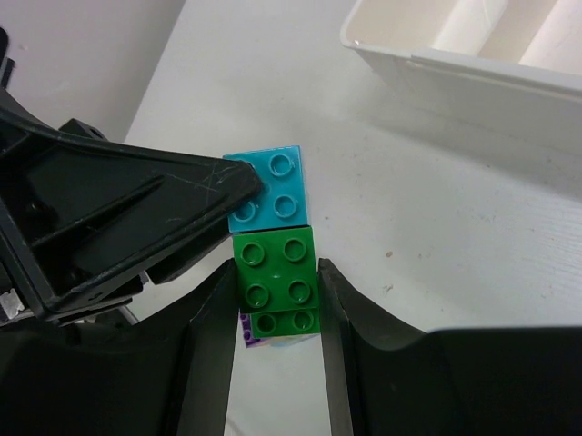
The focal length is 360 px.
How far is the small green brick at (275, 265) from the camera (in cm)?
13.5
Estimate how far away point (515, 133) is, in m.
0.247
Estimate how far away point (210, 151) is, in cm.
46.4
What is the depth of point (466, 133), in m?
0.275
